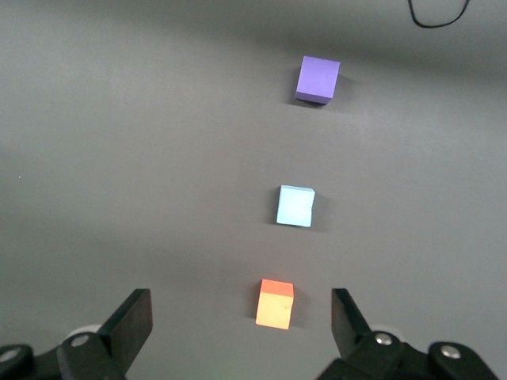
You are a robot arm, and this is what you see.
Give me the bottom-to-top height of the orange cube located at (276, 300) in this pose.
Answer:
0.059 m
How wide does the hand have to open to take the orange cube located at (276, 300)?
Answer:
0.060 m
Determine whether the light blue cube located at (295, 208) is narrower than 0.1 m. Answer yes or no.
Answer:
yes
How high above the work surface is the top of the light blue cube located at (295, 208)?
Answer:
0.042 m
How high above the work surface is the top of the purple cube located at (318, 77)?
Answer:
0.059 m
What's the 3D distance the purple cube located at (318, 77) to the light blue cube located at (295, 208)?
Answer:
0.226 m
